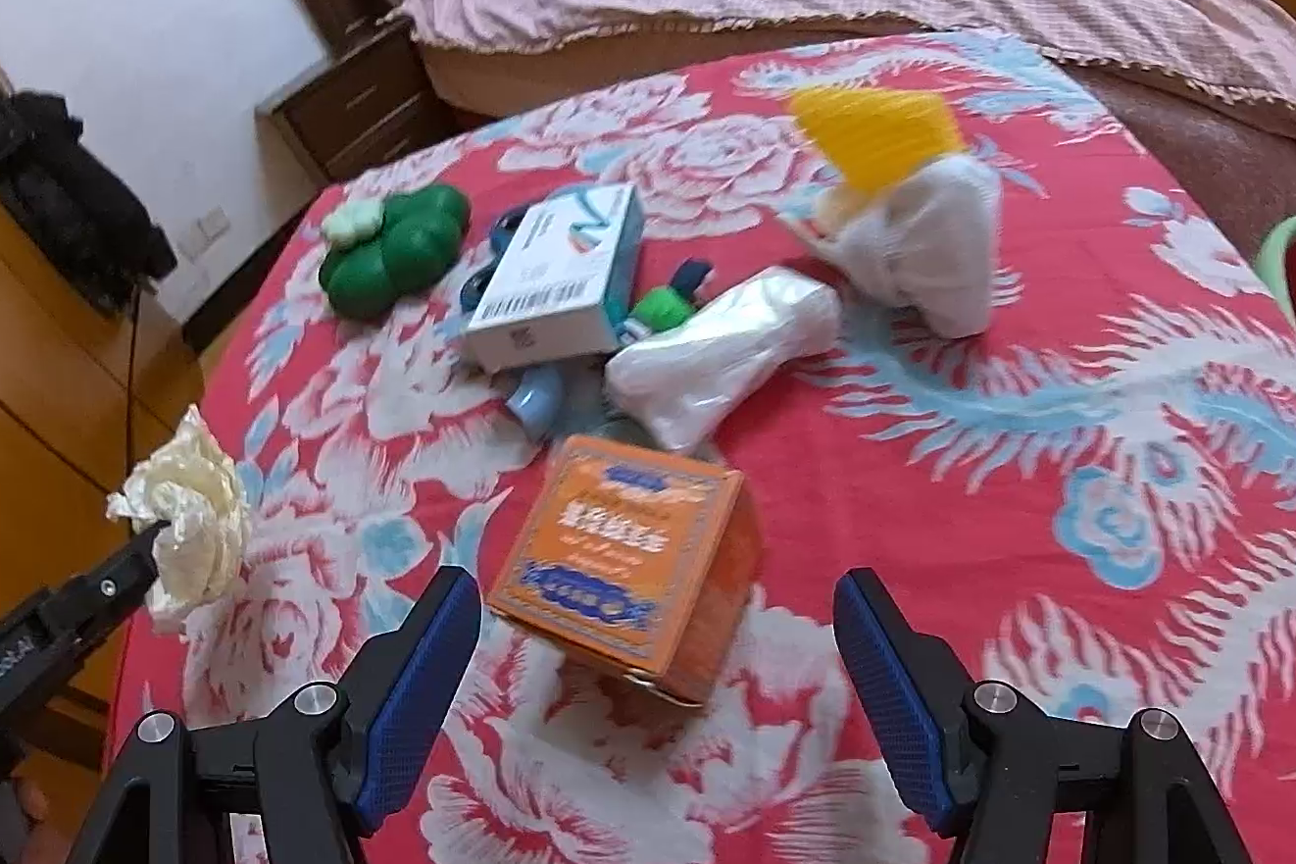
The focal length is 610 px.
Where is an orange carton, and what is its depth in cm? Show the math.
Location: (634, 558)
Opposite edges: (591, 663), (683, 458)
Apparent size = √((683 − 591)² + (663 − 458)²) = 225 px
True size ≈ 4.8 cm
Distance from the camera = focal length × true size / apparent size = 610 × 4.8 / 225 = 13.0 cm
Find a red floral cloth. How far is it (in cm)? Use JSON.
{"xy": [1124, 496], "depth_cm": 13.6}
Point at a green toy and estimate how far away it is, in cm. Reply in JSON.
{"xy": [417, 243], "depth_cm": 27.5}
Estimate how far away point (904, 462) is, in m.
0.17
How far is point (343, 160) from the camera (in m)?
1.36
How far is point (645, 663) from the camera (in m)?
0.11
